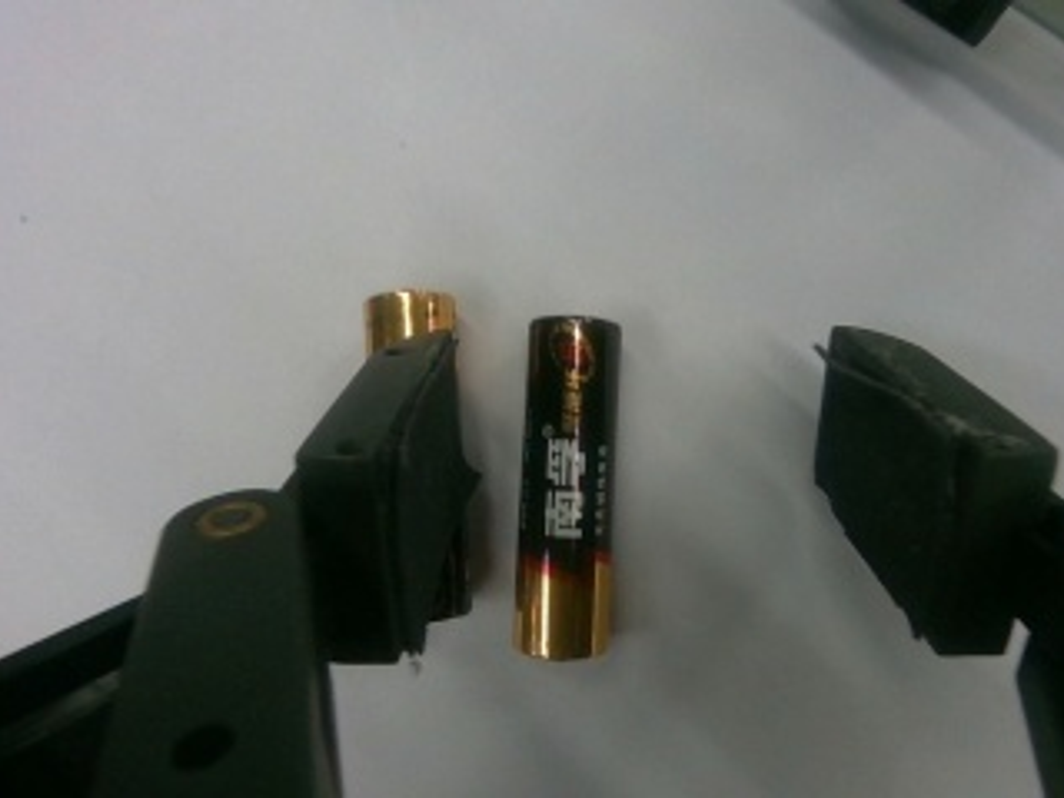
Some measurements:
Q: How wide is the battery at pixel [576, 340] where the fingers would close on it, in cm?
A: 1.3 centimetres
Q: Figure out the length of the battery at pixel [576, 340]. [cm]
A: 5.0 centimetres
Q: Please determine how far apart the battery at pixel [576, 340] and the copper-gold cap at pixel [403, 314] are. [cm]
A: 2.6 centimetres
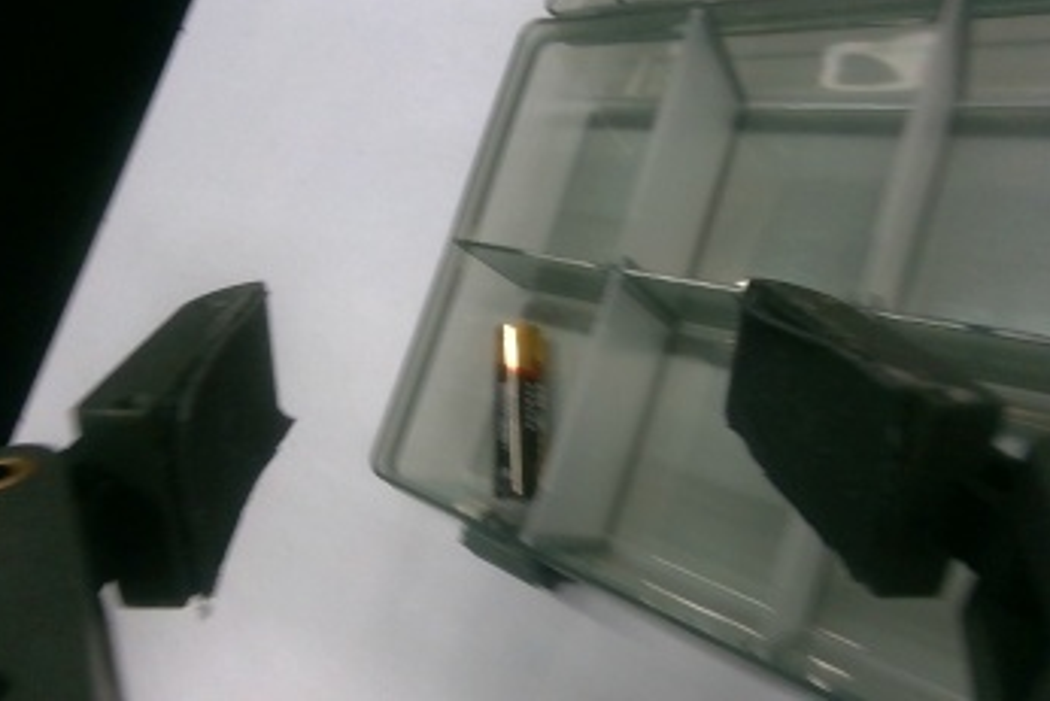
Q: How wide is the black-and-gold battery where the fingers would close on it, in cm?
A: 1.4 centimetres
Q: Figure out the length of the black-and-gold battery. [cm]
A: 4.9 centimetres
